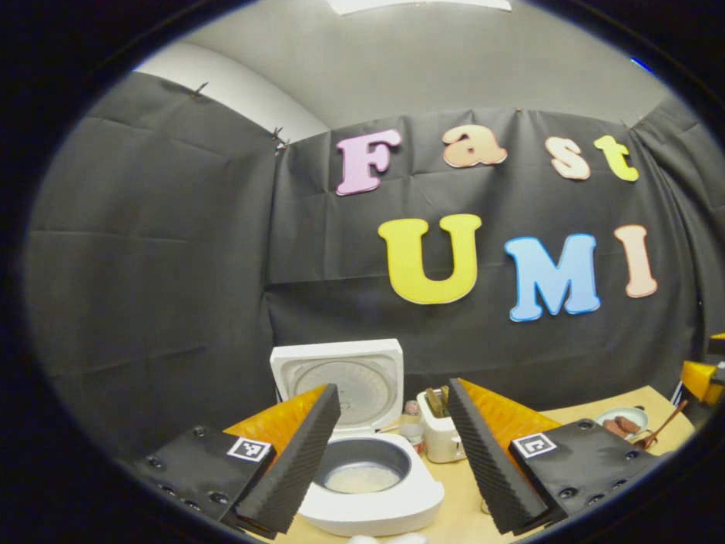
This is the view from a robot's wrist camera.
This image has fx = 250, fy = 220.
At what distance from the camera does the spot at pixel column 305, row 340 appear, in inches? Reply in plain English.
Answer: I'd say 38.2 inches.
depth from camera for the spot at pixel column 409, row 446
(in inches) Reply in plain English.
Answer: I'd say 15.1 inches.
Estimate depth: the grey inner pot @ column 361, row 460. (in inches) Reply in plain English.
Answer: I'd estimate 15.8 inches.
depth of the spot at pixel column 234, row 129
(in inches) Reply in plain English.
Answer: Roughly 35.0 inches.
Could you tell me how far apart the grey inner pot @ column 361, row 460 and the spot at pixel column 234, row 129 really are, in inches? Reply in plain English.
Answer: 58.8 inches
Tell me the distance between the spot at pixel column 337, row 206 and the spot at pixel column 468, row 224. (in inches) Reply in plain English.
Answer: About 20.9 inches, straight-line.
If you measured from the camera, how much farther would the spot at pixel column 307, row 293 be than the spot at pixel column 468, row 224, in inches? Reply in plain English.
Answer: Depth difference is 8.3 inches.
